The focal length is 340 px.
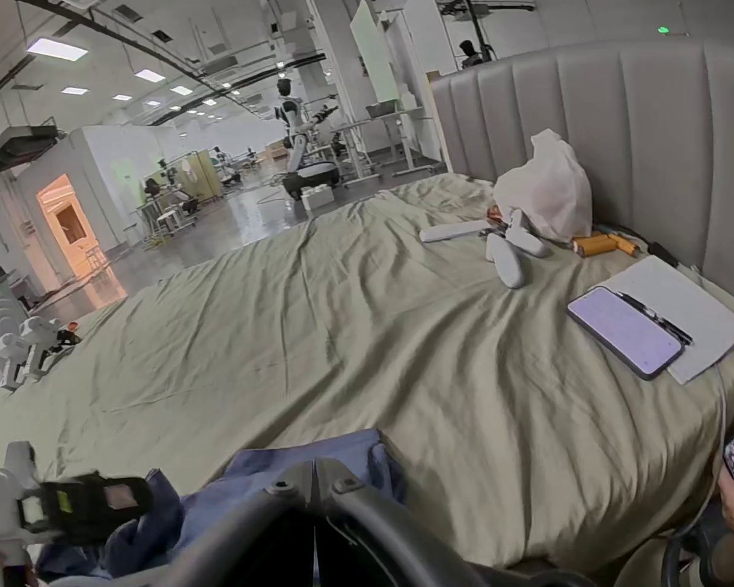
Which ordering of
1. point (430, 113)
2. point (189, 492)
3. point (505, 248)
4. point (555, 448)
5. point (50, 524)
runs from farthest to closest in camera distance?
point (430, 113) > point (505, 248) > point (189, 492) > point (555, 448) > point (50, 524)

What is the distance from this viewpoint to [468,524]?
0.233m

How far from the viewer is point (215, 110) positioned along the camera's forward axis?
636.1cm

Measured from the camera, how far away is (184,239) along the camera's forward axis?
186.67 inches

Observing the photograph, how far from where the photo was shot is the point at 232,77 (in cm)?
642.3

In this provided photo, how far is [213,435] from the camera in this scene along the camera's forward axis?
1.260ft

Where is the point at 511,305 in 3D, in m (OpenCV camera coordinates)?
(0.210, 0.015, 0.469)

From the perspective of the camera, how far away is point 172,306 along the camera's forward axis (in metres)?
0.840

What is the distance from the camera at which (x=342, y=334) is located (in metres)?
0.516

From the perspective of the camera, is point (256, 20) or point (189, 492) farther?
point (256, 20)

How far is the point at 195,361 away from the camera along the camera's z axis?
55.4 centimetres

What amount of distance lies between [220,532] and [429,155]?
4.348 m

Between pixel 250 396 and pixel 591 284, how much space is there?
1.737 feet

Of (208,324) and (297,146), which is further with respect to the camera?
(297,146)

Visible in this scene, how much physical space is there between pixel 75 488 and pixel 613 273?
2.362ft

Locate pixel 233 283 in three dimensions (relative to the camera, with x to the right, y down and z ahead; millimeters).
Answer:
(-344, -28, 838)

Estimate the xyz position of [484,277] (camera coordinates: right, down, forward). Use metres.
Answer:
(0.197, -0.028, 0.553)

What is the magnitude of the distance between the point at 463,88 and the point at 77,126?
827.4 cm

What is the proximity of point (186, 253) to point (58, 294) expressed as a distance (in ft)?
13.627

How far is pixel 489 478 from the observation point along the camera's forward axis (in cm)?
26.4

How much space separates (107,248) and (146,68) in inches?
161.15

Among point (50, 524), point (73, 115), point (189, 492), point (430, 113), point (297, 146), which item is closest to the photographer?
point (50, 524)

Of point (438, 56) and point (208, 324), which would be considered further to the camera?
point (438, 56)
